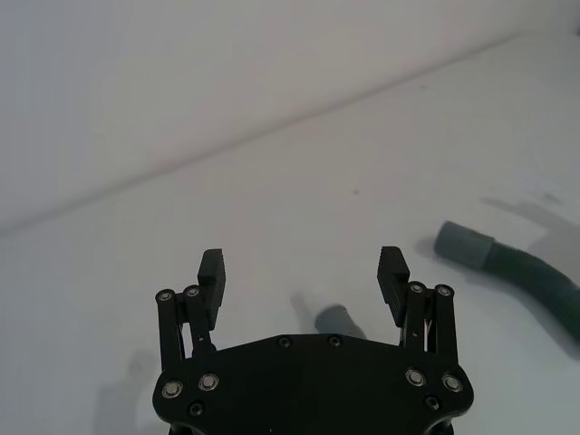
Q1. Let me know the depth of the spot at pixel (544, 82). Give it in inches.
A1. 21.7 inches.

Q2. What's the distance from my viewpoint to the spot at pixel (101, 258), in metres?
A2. 0.284 metres.

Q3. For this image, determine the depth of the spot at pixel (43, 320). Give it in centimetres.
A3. 24.3 centimetres.

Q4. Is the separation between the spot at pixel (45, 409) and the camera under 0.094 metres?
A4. No.

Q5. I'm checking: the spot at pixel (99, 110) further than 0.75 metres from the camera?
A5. No.

